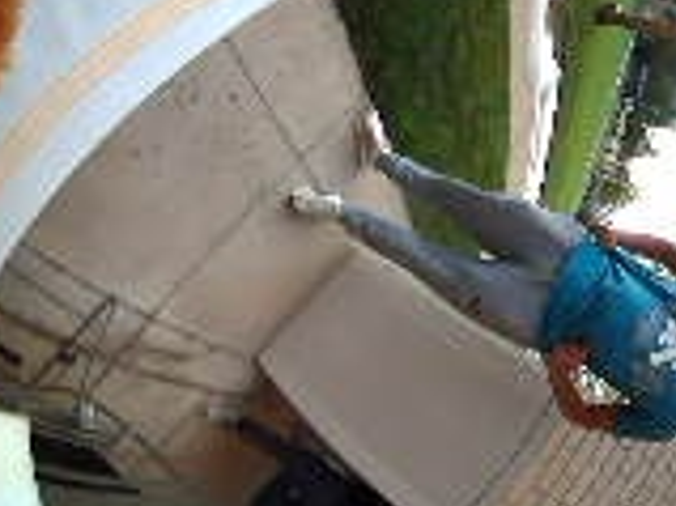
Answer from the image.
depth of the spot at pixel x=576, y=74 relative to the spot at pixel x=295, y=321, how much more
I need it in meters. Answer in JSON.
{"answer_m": 1.44}
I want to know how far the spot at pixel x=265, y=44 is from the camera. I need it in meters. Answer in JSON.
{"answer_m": 0.84}
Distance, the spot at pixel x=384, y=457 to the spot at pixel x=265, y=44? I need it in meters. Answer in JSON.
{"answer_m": 1.60}
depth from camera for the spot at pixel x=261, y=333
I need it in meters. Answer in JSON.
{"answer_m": 1.59}
